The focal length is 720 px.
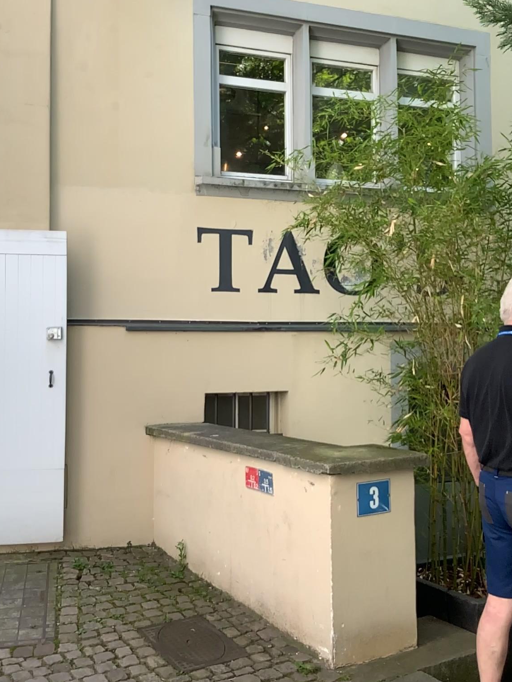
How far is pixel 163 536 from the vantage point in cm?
500

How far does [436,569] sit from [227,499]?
1.32 m

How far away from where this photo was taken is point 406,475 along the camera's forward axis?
3605mm

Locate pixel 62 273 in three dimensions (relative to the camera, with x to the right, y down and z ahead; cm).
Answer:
(-130, -45, 481)

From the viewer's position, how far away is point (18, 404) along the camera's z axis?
472 cm

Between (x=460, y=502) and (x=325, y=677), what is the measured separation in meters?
1.49

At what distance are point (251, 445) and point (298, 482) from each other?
0.60 meters

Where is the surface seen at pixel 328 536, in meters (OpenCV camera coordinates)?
(0.34, 0.91, 3.39)

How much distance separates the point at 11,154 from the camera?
16.2 ft

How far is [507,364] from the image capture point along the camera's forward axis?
8.47 feet

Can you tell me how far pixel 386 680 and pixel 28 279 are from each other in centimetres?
319

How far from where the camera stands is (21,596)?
4.09m

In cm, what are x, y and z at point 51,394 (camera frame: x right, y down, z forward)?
(-134, 35, 476)

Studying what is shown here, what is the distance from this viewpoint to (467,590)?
4224 millimetres

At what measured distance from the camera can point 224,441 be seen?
14.3 feet

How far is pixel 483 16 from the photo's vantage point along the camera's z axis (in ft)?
8.25

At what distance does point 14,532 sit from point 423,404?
108 inches
